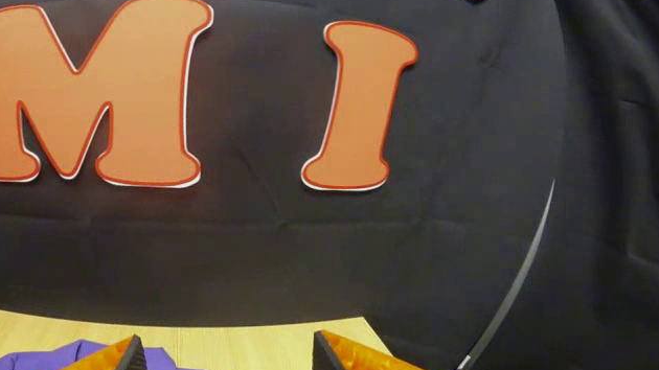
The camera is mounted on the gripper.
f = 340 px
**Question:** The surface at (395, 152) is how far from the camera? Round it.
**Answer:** Around 0.57 m.

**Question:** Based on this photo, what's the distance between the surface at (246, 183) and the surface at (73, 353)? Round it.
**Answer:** Close to 0.49 m.

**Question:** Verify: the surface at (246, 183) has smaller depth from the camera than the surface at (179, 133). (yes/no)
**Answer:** no

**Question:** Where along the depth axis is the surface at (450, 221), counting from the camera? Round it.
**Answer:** It's roughly 0.69 m from the lens.

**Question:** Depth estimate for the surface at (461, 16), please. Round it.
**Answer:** 0.52 m, roughly.

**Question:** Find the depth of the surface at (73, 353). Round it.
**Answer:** The camera is 0.41 m from the surface at (73, 353).

